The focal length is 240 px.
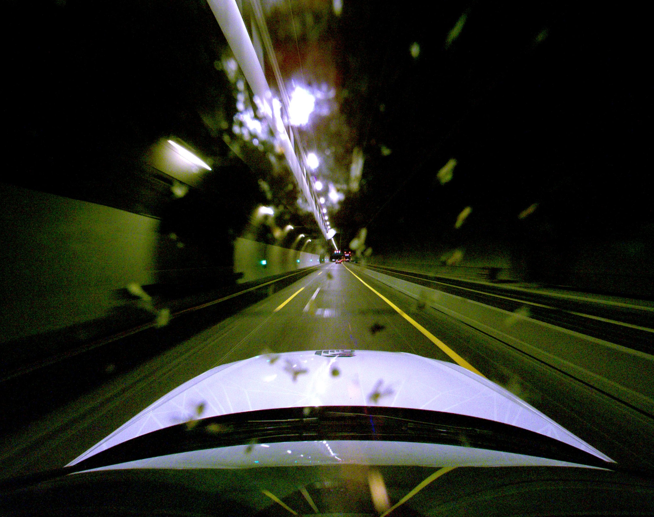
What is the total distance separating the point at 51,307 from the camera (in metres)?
5.48

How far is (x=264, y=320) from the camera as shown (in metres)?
6.26

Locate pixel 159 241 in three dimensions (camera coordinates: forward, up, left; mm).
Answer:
(10485, 635, 7373)

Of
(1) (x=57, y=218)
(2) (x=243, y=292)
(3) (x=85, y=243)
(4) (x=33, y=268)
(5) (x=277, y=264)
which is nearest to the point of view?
(4) (x=33, y=268)

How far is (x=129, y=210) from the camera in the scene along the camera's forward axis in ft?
24.5

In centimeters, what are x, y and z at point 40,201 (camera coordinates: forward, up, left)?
(521, 117, 620)

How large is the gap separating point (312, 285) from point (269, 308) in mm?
6997

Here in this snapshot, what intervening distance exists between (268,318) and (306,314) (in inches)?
40.9

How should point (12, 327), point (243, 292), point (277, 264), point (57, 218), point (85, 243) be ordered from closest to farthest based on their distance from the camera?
1. point (12, 327)
2. point (57, 218)
3. point (85, 243)
4. point (243, 292)
5. point (277, 264)

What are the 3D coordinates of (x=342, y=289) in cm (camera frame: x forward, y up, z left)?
(1258, -166, -58)

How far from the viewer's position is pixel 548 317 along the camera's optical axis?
606cm

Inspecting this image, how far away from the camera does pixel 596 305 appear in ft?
24.3

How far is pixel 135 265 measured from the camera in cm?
799

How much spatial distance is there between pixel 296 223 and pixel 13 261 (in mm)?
19614

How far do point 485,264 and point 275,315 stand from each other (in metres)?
15.8

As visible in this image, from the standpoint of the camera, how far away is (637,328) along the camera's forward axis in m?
5.07

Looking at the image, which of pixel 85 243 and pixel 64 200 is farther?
pixel 85 243

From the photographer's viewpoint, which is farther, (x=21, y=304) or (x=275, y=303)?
(x=275, y=303)

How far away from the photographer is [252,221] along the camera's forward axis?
16547mm

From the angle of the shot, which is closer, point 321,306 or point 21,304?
point 21,304

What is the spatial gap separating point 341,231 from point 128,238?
3876 centimetres

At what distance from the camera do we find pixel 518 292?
10.5m

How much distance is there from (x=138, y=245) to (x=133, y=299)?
1.75m
